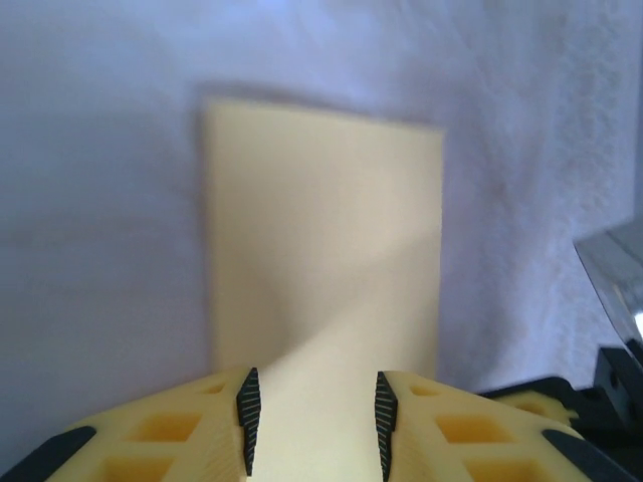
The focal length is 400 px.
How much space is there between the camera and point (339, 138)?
0.117 m

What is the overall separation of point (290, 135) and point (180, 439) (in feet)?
0.244

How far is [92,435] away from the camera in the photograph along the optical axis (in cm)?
6.1

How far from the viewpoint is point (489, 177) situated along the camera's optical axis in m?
0.189

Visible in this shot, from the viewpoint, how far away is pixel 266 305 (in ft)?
0.338

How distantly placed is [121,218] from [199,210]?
0.055 feet

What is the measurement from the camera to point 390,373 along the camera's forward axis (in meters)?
0.088

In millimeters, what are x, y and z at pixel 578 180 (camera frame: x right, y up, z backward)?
(198, 48, -294)

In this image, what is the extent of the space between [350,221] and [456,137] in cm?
7.4

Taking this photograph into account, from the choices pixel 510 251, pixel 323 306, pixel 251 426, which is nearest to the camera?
pixel 251 426

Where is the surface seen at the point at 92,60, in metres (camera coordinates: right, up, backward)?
(-0.041, 0.034, -0.072)

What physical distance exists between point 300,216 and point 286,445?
6.5cm

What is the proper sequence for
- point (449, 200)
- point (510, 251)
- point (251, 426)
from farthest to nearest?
point (510, 251)
point (449, 200)
point (251, 426)

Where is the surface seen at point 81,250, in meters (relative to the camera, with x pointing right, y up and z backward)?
(-0.043, -0.001, -0.073)

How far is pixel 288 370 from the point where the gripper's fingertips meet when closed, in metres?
0.018

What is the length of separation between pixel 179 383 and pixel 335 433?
2.22 inches

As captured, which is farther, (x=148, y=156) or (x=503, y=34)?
(x=503, y=34)

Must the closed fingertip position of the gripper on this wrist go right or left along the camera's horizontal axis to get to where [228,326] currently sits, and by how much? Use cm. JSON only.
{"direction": "left", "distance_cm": 2.2}

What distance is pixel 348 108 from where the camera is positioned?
11.9cm

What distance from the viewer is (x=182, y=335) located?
8.8cm

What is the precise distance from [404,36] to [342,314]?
0.317 ft

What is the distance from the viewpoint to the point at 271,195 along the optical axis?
0.101 metres

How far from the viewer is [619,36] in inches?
13.73

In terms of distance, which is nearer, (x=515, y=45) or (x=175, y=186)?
(x=175, y=186)

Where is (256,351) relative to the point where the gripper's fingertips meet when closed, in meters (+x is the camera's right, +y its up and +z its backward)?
(-0.016, 0.007, -0.008)

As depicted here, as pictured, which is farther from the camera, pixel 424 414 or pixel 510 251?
pixel 510 251

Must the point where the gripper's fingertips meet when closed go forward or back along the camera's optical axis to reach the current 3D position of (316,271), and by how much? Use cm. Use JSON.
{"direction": "forward", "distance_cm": 2.1}
